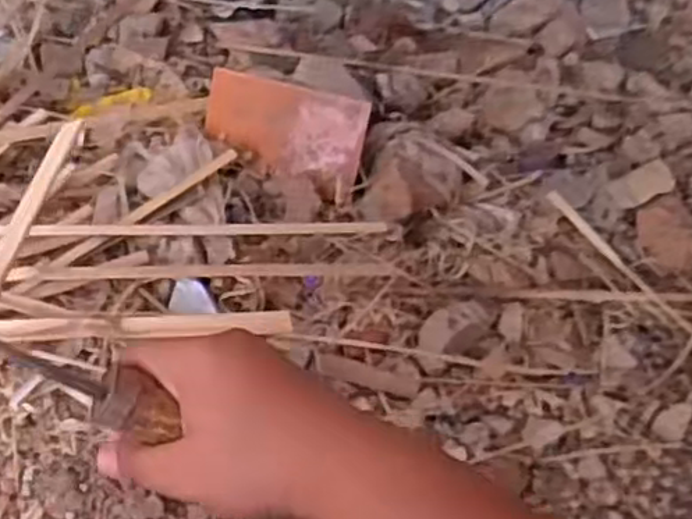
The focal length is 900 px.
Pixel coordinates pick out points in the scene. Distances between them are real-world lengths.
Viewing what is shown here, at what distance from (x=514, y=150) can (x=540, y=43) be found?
224 mm

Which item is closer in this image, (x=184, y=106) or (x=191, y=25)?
(x=184, y=106)

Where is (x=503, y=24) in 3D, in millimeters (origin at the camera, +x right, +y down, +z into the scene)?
(223, -348, 1399)

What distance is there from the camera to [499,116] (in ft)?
4.159

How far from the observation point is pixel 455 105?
1.261 m

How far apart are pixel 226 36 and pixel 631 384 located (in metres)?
0.715

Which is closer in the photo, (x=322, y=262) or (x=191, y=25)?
(x=322, y=262)

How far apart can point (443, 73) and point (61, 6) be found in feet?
1.860

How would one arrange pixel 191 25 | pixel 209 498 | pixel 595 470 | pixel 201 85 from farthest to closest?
1. pixel 191 25
2. pixel 201 85
3. pixel 595 470
4. pixel 209 498

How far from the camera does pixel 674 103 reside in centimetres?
130.3

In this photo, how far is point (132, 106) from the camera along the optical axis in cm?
115.5

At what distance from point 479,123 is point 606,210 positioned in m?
0.212

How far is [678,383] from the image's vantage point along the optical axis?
1061 mm

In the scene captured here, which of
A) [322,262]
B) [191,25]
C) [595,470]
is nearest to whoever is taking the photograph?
[595,470]

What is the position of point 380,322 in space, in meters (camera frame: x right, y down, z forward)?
(0.032, 0.067, 0.987)

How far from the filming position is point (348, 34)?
4.441ft

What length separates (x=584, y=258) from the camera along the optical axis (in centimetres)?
110.8

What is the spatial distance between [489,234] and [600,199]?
0.481 feet

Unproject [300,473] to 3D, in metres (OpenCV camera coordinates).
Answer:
(-0.021, 0.092, 0.389)

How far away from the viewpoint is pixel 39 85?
119.4 centimetres

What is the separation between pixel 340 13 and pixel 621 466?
750 millimetres

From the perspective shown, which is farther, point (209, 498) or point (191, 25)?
point (191, 25)

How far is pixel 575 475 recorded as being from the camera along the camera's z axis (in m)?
0.957
